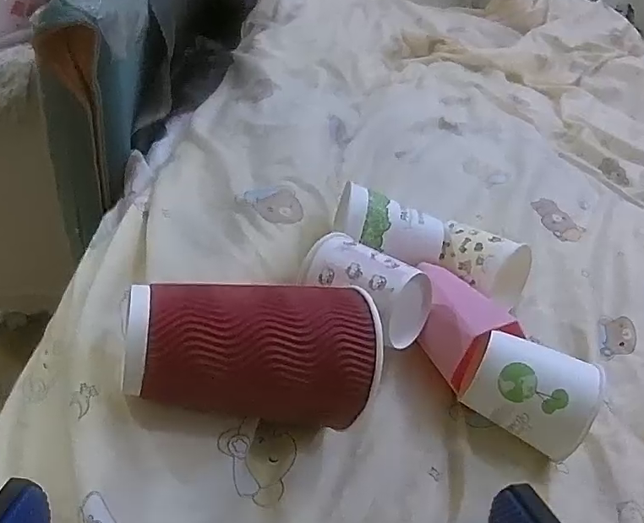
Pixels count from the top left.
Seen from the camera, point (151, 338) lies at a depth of 0.24 m.
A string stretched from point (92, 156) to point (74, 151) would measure 0.02 m.
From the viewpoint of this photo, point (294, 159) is 0.50 m away.
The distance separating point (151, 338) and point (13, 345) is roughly 0.90 m.
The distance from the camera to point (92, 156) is 0.48 m.
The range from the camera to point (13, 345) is 0.94 m.
